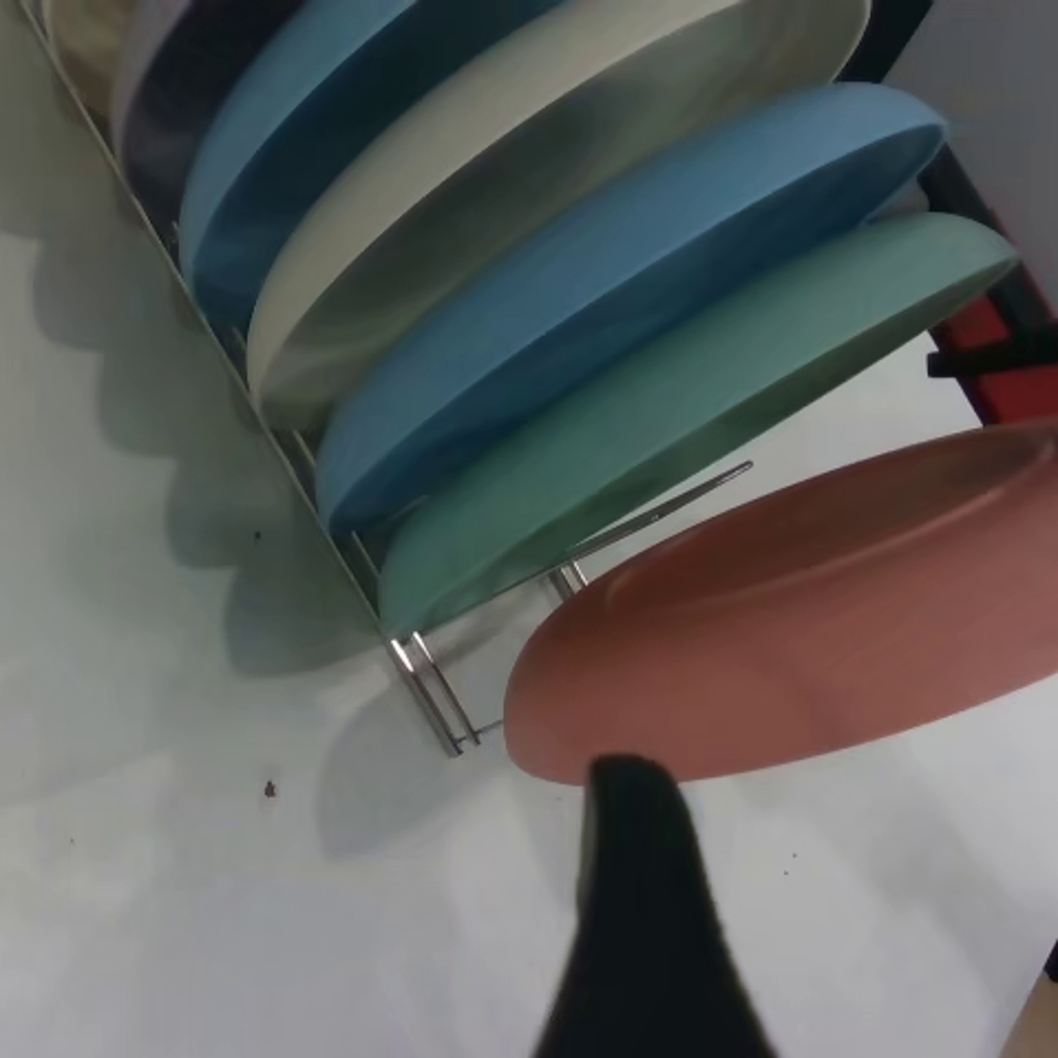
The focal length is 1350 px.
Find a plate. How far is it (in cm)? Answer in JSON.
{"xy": [743, 197], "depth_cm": 28.5}
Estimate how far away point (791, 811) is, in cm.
52.8
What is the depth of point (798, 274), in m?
0.295
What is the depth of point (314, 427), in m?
0.401
